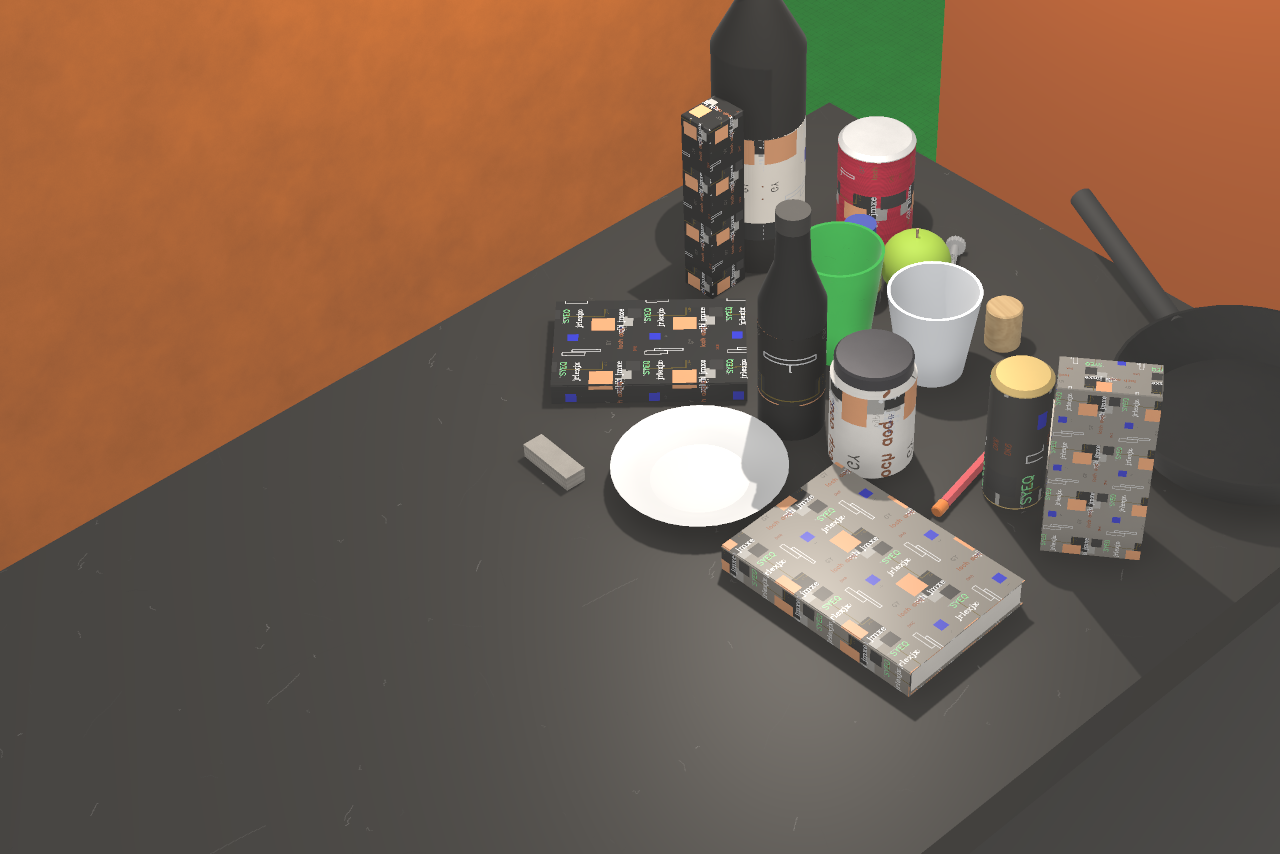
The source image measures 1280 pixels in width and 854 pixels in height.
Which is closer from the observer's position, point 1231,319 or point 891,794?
point 891,794

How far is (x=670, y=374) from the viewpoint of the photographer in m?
2.164

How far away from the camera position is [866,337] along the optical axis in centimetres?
204.5

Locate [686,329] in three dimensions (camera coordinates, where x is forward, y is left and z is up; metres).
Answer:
(2.210, -0.043, 0.090)

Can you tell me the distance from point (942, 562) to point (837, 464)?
0.144 metres

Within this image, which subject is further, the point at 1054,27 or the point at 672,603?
the point at 1054,27

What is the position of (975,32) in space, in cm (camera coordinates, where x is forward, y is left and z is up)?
(257.5, -36.0, 42.3)

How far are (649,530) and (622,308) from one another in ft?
0.908

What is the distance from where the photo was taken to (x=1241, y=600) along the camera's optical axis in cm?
159.4

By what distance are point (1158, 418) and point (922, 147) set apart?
1979 mm

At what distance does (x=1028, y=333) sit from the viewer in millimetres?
2222

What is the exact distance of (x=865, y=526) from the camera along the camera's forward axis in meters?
2.000

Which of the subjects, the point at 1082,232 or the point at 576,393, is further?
the point at 1082,232

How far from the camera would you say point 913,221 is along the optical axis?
2.356 m

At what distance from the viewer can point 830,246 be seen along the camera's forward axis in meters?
2.185

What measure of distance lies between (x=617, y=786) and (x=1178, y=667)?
0.479 metres

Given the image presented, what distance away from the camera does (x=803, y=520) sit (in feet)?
6.589

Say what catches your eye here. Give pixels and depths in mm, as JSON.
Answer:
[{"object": "book", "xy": [873, 577], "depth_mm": 1956}, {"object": "can", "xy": [1018, 431], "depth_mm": 1984}]
